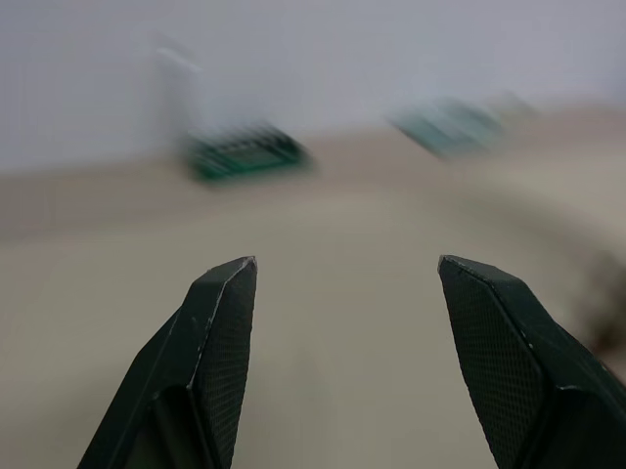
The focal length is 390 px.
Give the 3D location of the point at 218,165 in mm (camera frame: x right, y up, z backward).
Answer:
(-127, 96, -519)

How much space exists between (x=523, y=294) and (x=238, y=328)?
57mm

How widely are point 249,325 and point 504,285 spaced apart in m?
0.056

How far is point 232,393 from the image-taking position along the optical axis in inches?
2.92

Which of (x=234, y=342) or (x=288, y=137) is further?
(x=288, y=137)

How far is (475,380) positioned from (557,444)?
0.023 m

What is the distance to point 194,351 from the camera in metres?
0.062

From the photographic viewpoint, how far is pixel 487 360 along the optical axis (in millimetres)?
75

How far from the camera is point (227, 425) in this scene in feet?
0.229

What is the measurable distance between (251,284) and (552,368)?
2.54 inches

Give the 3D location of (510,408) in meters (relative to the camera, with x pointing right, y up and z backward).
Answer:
(0.034, -0.030, -0.067)

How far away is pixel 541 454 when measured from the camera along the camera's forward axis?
0.198 ft

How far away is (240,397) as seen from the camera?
0.079 m

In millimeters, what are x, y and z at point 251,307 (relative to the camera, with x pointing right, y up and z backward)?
(-15, -17, -95)

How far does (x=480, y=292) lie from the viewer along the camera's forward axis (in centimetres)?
7.7

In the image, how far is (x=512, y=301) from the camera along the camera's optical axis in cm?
7.1

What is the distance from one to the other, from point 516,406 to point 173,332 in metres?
0.060

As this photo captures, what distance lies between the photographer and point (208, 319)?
0.220 feet
